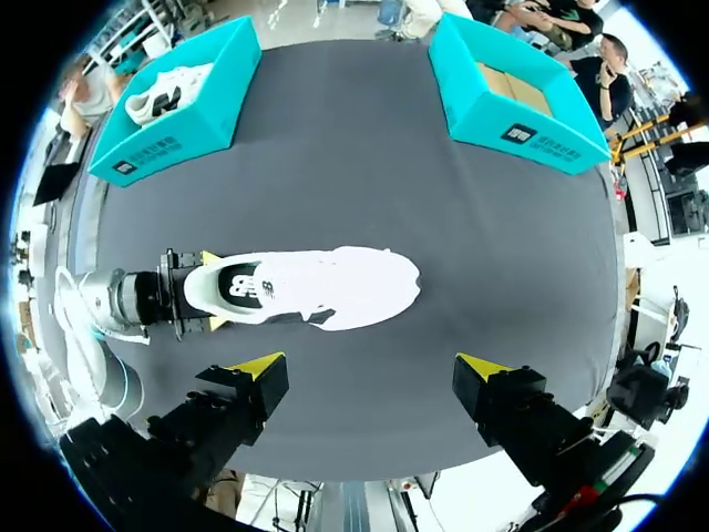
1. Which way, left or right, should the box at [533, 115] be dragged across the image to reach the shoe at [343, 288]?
left
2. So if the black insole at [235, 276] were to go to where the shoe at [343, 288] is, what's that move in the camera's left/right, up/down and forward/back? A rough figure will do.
right 0.15 m, down 0.01 m and back 0.02 m
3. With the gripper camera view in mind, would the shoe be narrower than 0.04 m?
nope
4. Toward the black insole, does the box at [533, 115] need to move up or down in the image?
down
